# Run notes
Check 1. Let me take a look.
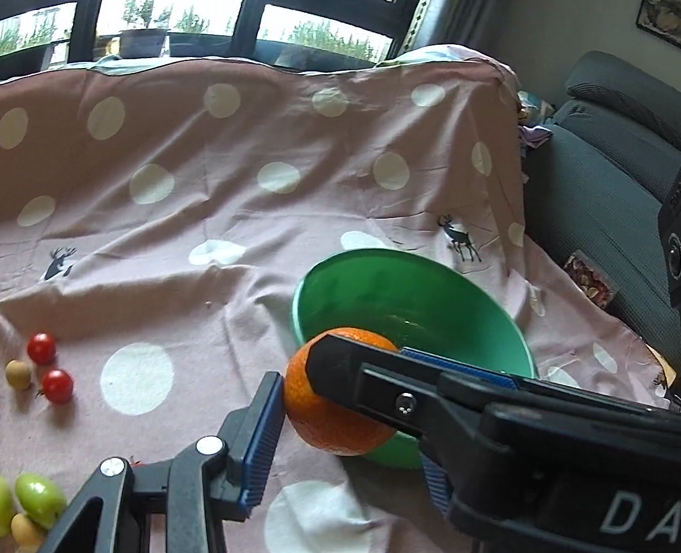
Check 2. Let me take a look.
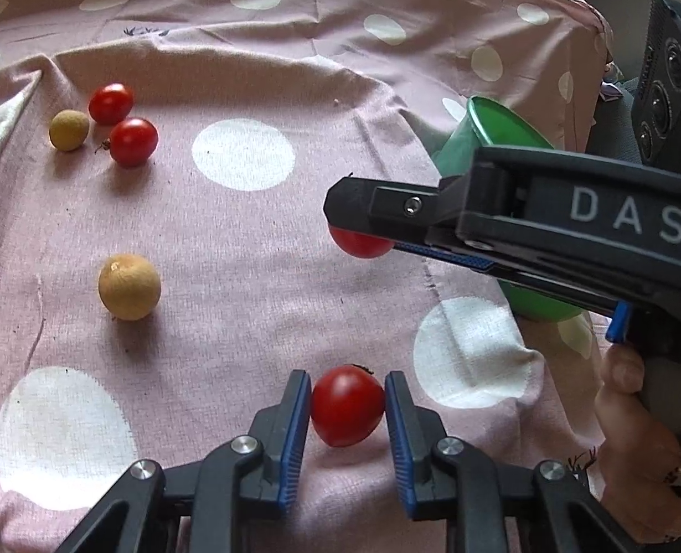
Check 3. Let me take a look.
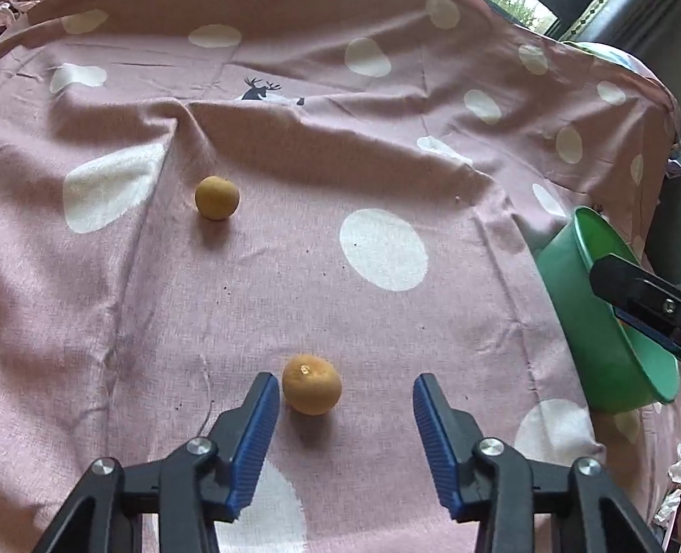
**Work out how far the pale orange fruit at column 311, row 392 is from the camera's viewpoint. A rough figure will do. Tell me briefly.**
Looks like 14 centimeters.

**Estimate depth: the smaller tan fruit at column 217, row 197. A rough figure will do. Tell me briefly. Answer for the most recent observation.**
Somewhere near 18 centimeters.

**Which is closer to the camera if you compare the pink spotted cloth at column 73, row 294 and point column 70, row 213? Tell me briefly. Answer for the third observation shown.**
Closer: the pink spotted cloth at column 73, row 294

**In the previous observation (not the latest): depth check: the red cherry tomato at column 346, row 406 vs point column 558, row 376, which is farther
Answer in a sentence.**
Point column 558, row 376 is farther.

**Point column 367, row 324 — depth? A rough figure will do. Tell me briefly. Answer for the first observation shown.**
34 centimeters or so.

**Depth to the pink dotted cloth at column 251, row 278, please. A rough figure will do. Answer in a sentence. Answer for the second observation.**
The depth is 16 centimeters.

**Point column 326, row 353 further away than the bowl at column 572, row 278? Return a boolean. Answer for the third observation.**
false

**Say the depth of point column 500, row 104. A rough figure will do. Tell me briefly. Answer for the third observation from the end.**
59 centimeters.

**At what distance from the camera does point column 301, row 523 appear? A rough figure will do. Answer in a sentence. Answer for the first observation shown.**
It's roughly 17 centimeters from the lens.

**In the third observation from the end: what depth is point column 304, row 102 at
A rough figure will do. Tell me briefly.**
Depth: 56 centimeters.

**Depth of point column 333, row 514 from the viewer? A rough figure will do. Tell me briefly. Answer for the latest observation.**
Approximately 13 centimeters.

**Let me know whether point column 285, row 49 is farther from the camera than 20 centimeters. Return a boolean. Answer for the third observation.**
true

